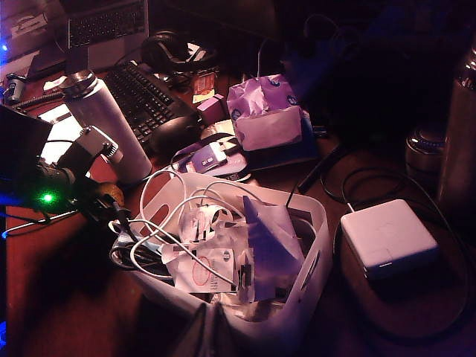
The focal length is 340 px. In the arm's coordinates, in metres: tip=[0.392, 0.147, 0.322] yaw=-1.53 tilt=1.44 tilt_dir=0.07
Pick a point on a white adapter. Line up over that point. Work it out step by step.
White adapter: pixel (390, 242)
Going straight down, the gripper lands: below the picture
Gap right in the picture ≈ 0.115 m
Gap up in the picture ≈ 0.194 m
Picture right, in the arm's axes = (cos(yaw), sin(yaw)) = (cos(-1.53), sin(-1.53)) = (0.041, -0.999)
Picture up, in the arm's axes = (-sin(yaw), cos(yaw)) = (0.999, 0.041)
Move = gap right × picture right + gap up × picture up = 0.115 × (0.041, -0.999) + 0.194 × (0.999, 0.041) = (0.199, -0.107) m
Goal = tip + move = (0.392, 0.147) + (0.199, -0.107) = (0.591, 0.040) m
Length of the move = √(0.199² + (-0.107)²) = 0.226 m
Lined up before moving (within 0.02 m)? 0.226 ≥ 0.02, so no
